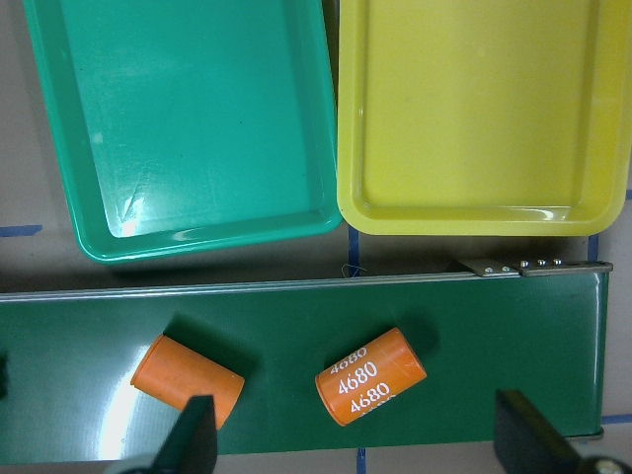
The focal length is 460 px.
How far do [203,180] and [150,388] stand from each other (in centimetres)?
18.9

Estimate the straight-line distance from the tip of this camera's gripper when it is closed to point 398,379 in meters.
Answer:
0.225

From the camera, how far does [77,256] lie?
447mm

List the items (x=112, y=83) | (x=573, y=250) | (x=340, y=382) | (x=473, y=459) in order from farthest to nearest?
1. (x=473, y=459)
2. (x=573, y=250)
3. (x=112, y=83)
4. (x=340, y=382)

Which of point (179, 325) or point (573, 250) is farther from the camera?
point (573, 250)

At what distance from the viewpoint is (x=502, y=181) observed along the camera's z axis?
0.438 metres

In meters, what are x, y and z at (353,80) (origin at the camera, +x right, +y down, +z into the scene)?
(0.030, -0.135, 0.395)

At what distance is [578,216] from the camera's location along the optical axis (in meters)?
0.426

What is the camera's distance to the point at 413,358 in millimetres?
369

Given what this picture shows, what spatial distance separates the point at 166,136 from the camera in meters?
0.426

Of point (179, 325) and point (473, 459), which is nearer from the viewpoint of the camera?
point (179, 325)

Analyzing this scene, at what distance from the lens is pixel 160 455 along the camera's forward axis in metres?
0.111

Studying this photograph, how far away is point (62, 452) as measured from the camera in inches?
15.86

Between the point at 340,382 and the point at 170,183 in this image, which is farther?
the point at 170,183

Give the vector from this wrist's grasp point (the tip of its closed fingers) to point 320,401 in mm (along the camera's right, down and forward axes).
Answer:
(-10, 85, 239)

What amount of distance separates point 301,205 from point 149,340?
0.589ft

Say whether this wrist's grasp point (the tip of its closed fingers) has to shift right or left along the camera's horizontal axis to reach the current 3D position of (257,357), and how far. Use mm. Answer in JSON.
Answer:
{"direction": "left", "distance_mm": 64}

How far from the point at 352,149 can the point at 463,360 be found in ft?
0.679

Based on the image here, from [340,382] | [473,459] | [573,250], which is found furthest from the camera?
[473,459]

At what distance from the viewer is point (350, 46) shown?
0.392 metres

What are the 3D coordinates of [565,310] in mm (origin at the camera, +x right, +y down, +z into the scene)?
(209, 62, 388)

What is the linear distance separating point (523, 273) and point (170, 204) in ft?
1.057

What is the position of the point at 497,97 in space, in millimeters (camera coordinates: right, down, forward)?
(166, -130, 425)

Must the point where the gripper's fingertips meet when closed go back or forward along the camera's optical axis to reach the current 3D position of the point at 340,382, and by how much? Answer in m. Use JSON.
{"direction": "forward", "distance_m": 0.213}

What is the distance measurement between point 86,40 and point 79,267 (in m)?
0.210

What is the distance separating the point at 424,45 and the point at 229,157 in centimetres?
20.5

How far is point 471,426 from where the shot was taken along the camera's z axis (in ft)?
1.324
